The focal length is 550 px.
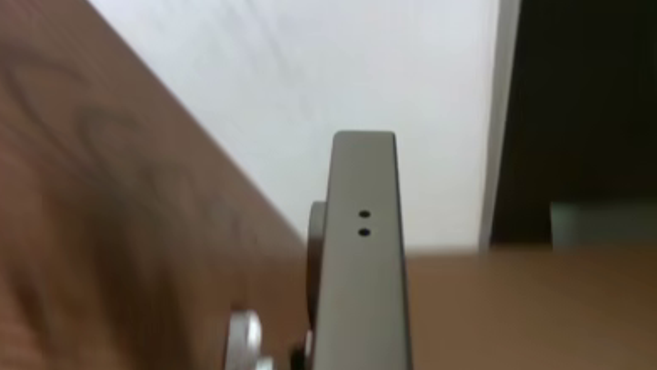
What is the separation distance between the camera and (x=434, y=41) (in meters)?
0.539

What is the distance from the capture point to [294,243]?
43.96 inches

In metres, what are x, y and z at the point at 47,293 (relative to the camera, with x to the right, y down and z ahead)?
(-0.216, 0.084, 0.434)

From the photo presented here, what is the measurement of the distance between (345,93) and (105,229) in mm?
291

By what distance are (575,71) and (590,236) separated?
406 millimetres

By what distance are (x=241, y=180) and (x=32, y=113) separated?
0.423 metres

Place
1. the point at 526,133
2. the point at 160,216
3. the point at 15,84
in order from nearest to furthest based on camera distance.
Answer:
the point at 15,84
the point at 160,216
the point at 526,133

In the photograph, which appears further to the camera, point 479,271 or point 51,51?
point 479,271

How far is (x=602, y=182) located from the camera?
1124 millimetres

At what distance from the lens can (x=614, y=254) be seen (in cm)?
105.9

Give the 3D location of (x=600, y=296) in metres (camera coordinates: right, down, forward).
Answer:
(0.541, 0.222, 1.036)

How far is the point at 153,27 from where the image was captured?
1.739ft

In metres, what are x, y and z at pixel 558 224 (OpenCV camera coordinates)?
(0.488, 0.083, 1.119)

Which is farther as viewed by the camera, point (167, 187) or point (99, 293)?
point (167, 187)

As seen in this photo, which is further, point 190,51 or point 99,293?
point 190,51

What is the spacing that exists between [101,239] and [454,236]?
0.757m

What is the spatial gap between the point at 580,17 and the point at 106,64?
116.9cm

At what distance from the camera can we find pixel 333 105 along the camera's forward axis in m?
0.653

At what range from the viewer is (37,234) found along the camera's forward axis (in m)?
0.426

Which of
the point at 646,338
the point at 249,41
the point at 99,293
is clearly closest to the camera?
the point at 99,293

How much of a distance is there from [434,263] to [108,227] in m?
0.795

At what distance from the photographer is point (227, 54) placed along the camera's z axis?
565mm

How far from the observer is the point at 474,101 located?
0.643 metres
